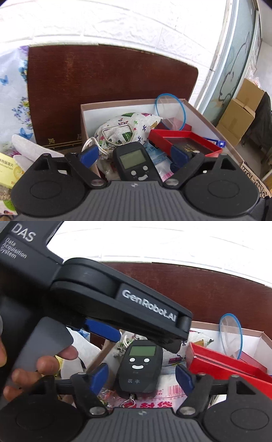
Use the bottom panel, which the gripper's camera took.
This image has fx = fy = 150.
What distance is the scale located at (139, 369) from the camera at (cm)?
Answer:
Around 16.7cm.
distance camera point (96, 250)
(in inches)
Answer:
Maybe 13.3in.
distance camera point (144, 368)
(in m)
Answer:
I'd say 0.167m.
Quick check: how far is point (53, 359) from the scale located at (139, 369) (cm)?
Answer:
9.6cm or so.
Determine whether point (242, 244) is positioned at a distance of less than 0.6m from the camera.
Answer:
Yes
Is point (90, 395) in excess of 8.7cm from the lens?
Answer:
No
